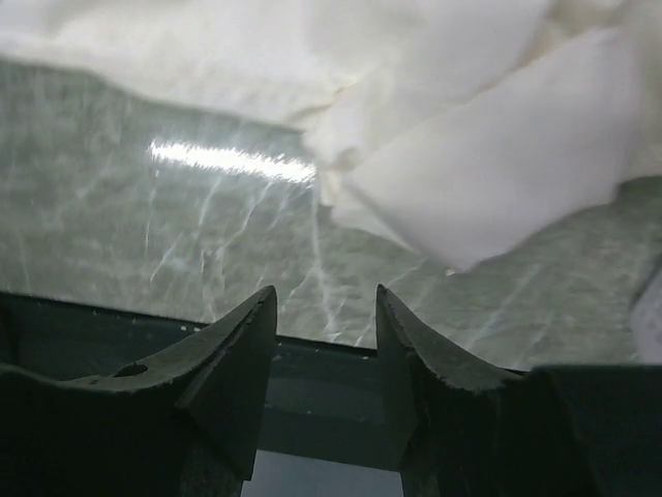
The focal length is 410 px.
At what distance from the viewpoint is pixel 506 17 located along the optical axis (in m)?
0.205

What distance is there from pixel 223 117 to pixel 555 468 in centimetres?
25.2

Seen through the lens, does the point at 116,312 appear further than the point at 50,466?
Yes

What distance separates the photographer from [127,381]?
0.065 meters

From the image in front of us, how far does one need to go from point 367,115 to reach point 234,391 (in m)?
0.176

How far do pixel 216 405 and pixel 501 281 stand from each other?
231 mm

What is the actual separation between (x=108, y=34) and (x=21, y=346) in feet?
0.908

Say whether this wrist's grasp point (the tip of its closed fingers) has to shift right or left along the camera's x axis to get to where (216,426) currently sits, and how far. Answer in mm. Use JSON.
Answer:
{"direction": "left", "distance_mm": 19}

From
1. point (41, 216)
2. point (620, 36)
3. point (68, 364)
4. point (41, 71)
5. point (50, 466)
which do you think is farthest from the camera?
point (68, 364)

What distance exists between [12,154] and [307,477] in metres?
0.346

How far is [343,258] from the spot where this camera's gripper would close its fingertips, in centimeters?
12.7

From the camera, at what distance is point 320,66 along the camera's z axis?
21.9 centimetres

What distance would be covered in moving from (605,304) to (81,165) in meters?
0.363

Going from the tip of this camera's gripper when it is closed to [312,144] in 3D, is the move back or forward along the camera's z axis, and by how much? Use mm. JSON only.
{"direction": "forward", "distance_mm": 92}

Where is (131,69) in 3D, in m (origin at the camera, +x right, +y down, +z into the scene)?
(-0.113, -0.096, 0.219)

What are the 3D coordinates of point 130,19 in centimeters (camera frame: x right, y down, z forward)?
(-11.0, -12.0, 21.2)

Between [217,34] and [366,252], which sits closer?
[217,34]

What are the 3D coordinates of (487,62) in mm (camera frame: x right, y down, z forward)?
(77, -95, 209)

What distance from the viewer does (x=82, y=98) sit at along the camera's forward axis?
252 millimetres

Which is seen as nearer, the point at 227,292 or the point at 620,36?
the point at 620,36

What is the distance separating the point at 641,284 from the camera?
0.260 meters

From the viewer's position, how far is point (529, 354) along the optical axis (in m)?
0.290

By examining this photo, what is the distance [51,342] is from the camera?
0.334 metres

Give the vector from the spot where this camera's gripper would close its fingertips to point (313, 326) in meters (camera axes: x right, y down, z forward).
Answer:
(-0.014, 0.041, 0.152)

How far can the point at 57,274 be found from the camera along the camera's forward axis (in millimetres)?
310

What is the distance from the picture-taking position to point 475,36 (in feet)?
0.690

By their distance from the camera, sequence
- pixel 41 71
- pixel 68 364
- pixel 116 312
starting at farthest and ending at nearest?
pixel 68 364 > pixel 116 312 > pixel 41 71
